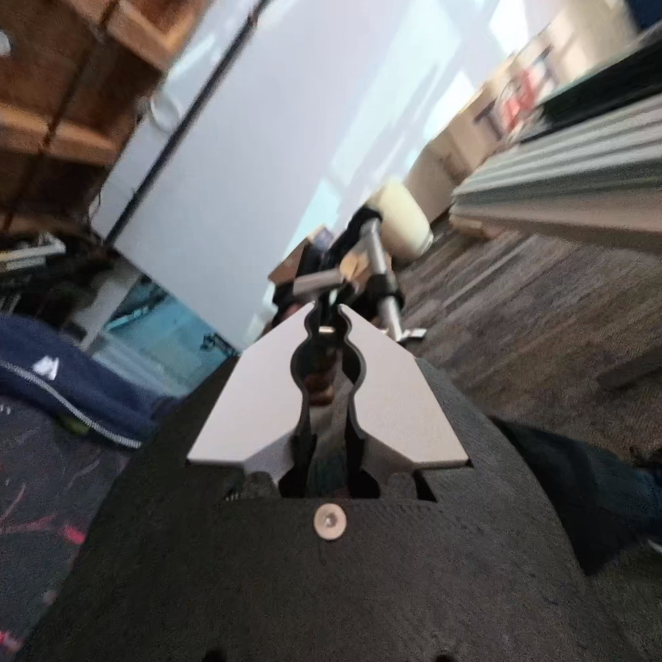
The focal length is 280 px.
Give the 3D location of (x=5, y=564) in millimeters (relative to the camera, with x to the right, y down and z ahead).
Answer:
(-216, 155, 184)

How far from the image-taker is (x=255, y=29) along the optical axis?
2.742 m

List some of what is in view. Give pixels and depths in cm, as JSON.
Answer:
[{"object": "white wall", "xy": [272, 142], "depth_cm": 312.8}, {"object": "silver metal stand", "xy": [380, 272], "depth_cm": 17.9}]

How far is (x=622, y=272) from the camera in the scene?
1.047 m

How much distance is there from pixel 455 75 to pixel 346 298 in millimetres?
3819

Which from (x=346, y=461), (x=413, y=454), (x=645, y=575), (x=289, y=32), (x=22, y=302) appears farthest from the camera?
(x=22, y=302)

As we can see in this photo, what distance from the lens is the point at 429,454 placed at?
0.218ft

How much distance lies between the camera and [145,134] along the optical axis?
315.1cm

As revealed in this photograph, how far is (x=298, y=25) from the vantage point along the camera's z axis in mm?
2718

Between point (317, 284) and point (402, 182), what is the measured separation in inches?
139.44

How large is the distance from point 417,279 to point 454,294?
2.394ft

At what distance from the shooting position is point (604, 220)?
0.262 metres

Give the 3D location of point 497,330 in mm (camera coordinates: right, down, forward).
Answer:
(787, -1, 1311)

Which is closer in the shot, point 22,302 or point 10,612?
point 10,612

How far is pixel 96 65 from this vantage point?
2616 mm

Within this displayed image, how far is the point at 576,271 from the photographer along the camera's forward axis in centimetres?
121.9

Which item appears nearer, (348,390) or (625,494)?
(625,494)

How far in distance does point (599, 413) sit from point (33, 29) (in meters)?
4.142
